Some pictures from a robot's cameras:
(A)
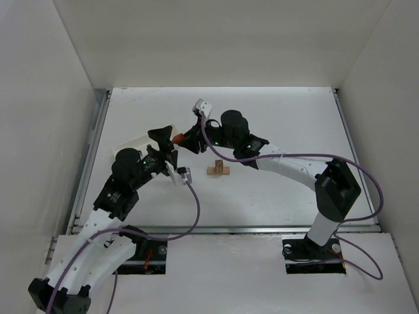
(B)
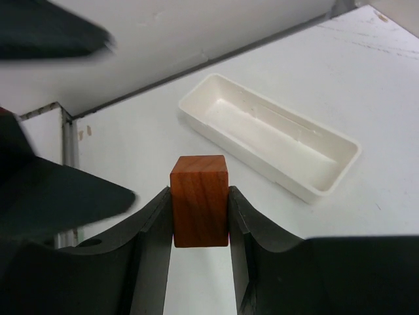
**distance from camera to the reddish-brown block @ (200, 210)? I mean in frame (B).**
about 13.6 cm

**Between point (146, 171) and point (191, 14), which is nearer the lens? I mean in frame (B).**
point (146, 171)

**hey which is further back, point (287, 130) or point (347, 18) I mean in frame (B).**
point (347, 18)

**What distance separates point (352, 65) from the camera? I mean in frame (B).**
about 49.1 cm

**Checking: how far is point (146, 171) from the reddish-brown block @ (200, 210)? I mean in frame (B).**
about 33.5 cm

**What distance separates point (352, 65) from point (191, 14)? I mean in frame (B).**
about 35.0 cm

